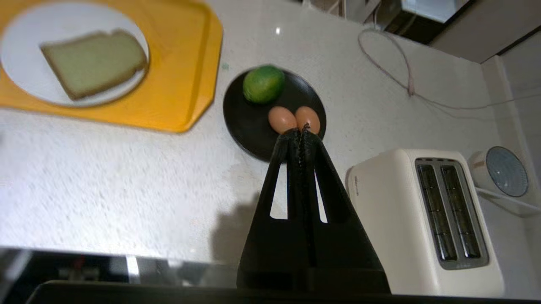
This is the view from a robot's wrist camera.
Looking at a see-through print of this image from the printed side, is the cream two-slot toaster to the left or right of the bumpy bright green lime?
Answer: right
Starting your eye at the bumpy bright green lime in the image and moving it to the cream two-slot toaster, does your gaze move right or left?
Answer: right
